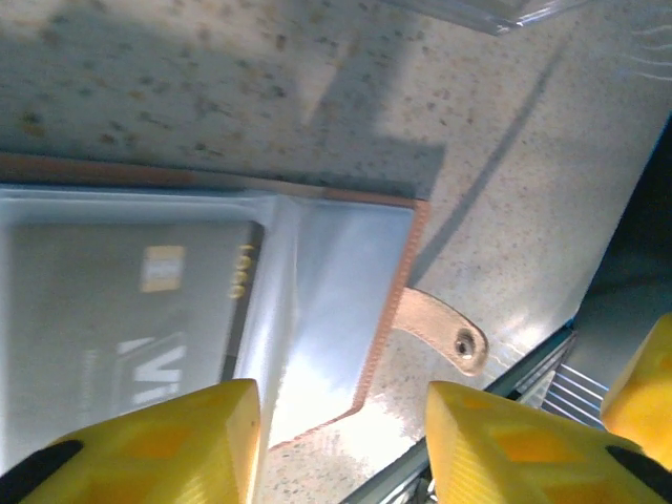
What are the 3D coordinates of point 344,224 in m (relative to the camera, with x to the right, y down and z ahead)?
(0.003, -0.009, 0.130)

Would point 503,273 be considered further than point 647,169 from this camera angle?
No

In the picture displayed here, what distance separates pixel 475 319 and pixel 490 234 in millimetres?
71

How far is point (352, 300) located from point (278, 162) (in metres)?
0.060

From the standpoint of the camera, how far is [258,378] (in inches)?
5.07

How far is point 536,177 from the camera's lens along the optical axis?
0.258 m

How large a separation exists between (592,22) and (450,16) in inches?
5.49

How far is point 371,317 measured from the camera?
16.5 centimetres

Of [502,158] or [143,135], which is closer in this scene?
[143,135]

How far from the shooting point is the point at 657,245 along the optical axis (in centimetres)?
54.6

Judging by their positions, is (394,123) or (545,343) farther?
(545,343)

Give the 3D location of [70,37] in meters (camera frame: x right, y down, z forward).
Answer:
(-0.047, -0.038, 0.072)

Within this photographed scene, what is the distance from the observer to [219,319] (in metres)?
0.108

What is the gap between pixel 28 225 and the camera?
7.2 centimetres

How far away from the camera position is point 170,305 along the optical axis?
0.096 m

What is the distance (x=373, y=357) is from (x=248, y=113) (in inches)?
4.78

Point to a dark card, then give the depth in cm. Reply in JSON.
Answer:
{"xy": [127, 305], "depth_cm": 8.9}

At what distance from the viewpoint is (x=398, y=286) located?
0.172 meters
